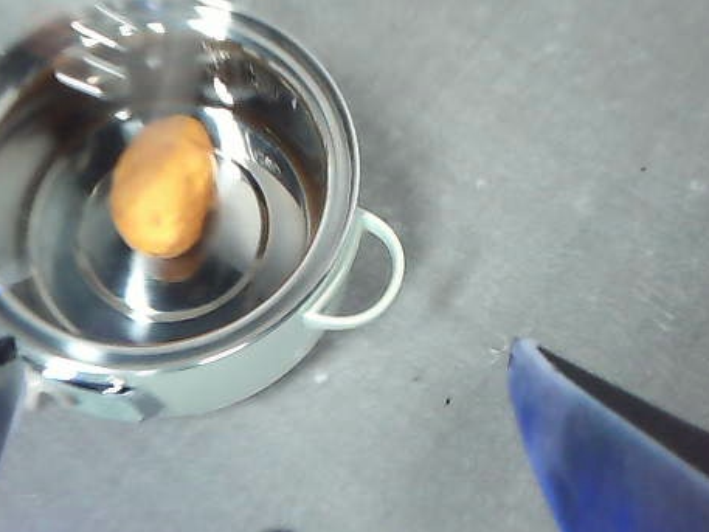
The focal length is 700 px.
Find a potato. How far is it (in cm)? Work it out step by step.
Location: (165, 171)
Endpoints: (162, 120), (162, 256)
Size in pixels = 256 - 120 = 136 px
Physical size ≈ 8.6 cm
Depth = focal length × physical size / size in pixels = 700 × 8.6 / 136 = 44.3 cm
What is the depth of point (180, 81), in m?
0.46
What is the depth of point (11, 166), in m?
0.45
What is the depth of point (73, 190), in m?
0.49
